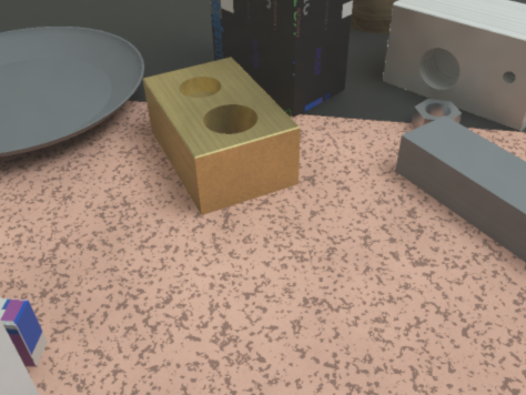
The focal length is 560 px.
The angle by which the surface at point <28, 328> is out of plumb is 0°.
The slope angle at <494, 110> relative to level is 90°.
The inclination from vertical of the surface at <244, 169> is 0°.
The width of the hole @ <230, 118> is 0.02 meters.
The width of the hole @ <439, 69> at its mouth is 0.02 meters.
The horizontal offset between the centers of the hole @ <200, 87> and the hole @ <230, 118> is 0.03 meters.
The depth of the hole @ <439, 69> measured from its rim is 0.02 meters.
